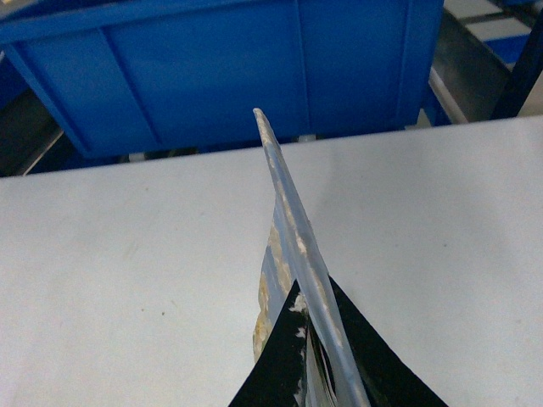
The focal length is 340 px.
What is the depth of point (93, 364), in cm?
24.8
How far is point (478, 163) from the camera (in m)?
0.289
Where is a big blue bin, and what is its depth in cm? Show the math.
Position in the image: (134, 75)
Edge pixels: (25, 78), (427, 78)
Apparent size = 427 - 25 = 402 px
Actual size ≈ 43.1 cm
Depth = focal length × actual size / apparent size = 340 × 43.1 / 402 = 36.5 cm
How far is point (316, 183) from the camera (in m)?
0.305
